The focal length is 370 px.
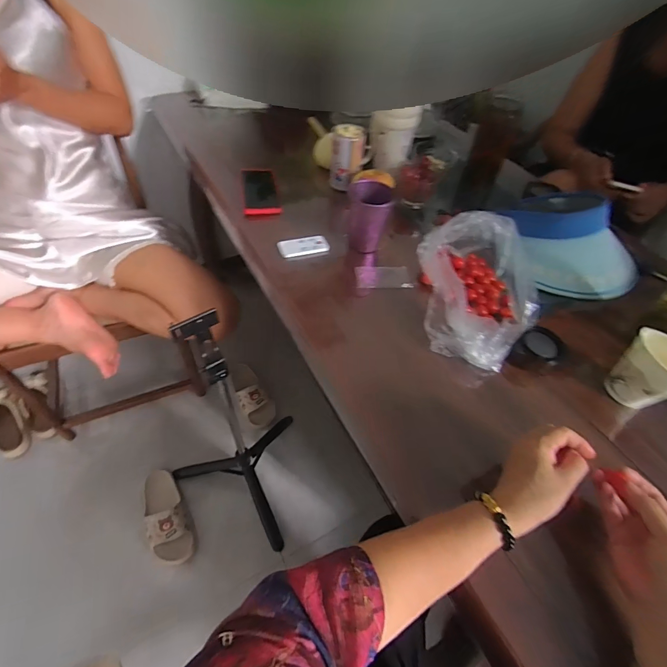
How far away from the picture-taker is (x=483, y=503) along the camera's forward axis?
374 millimetres

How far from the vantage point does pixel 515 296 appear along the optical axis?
597 millimetres

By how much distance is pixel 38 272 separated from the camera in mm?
863

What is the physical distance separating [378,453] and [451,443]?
9.5cm

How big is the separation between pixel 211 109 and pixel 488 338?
111.8 cm

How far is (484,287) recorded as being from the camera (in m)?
0.634

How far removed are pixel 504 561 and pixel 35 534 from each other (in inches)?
51.05

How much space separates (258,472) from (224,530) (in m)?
0.174

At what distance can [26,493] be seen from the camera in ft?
3.608

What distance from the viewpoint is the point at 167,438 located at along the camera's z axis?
115.9 centimetres

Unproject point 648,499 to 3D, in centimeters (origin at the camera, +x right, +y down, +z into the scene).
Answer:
(31.0, 16.4, 36.7)

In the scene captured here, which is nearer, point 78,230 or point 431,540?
point 431,540

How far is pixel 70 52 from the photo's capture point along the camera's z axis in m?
0.790

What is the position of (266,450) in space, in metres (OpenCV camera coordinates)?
(-0.208, 0.366, 1.154)

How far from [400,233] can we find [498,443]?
1.745 ft

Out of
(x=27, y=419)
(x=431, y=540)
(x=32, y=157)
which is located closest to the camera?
(x=431, y=540)

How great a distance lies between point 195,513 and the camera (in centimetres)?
104.5

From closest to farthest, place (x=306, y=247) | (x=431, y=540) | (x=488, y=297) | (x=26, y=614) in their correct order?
(x=431, y=540)
(x=488, y=297)
(x=306, y=247)
(x=26, y=614)

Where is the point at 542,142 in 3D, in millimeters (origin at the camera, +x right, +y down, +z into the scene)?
(692, -630, 1253)

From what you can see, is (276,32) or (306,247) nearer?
(306,247)

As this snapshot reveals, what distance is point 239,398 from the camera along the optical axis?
123.3 cm

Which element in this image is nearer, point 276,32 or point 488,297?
point 488,297

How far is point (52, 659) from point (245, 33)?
5.982 feet
